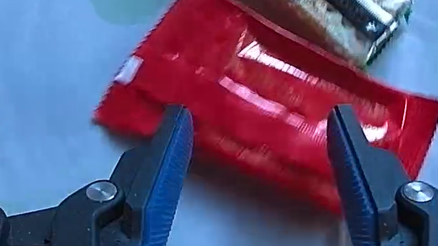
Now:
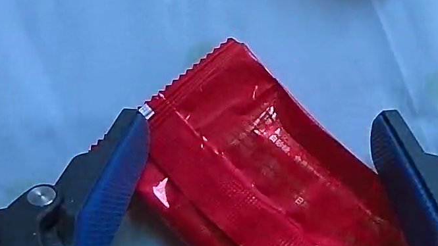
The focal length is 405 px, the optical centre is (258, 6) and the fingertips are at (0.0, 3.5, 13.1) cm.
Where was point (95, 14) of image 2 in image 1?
[72, 63]
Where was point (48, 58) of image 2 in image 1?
[17, 93]
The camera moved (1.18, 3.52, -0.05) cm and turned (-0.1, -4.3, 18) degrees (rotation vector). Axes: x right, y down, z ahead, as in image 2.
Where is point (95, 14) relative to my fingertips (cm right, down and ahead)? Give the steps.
Same point in image 1: (72, 63)
Lens distortion: too large to triangulate
Depth ≈ 13.9 cm
Right of the camera ≈ -5.9 cm
Down from the camera ≈ 0.3 cm
Offset = (right, down, depth) − fingertips = (-5.9, 0.3, 13.9) − (0.0, 3.5, 13.1) = (-5.9, -3.2, 0.8) cm
If I closed now, would that point be between the fingertips? no
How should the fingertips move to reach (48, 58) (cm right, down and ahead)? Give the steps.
Same point in image 1: (17, 93)
Lens distortion: too large to triangulate
Depth ≈ 13.0 cm
Right of the camera ≈ -7.5 cm
Down from the camera ≈ 1.9 cm
Offset = (right, down, depth) − fingertips = (-7.5, 1.9, 13.0) − (0.0, 3.5, 13.1) = (-7.5, -1.6, -0.1) cm
If I closed now, would that point be between the fingertips? no
